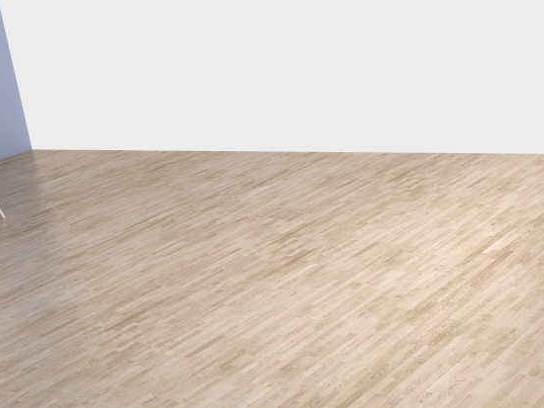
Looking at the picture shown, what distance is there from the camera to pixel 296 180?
5.58 m

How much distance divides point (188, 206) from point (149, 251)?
32.0 inches

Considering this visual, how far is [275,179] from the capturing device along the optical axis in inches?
224

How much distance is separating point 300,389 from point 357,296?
2.49ft

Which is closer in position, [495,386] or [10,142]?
[495,386]

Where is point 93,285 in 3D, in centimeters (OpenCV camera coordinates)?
(-86, 40, 421)

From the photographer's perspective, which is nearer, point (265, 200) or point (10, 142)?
point (265, 200)

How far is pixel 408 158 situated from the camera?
18.5 ft

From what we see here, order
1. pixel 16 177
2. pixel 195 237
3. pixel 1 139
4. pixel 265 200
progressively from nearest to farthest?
pixel 195 237 < pixel 265 200 < pixel 16 177 < pixel 1 139

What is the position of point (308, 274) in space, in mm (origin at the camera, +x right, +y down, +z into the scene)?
(156, 307, 3903)

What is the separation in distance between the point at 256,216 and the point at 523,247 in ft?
5.25

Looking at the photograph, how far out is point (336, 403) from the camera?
276 centimetres

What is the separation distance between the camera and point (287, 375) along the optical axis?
299 cm

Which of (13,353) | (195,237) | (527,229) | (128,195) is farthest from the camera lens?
(128,195)

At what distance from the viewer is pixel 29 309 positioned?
4.04 meters

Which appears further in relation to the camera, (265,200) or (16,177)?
(16,177)

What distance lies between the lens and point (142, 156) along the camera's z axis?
23.8 feet

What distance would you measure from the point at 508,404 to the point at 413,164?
118 inches

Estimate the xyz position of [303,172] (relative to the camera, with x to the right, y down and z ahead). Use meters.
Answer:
(0.20, -0.21, 5.75)

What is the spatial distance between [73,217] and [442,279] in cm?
280

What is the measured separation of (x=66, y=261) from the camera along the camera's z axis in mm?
4685

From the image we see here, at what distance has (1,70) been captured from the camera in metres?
8.30

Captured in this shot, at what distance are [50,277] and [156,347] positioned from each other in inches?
50.6
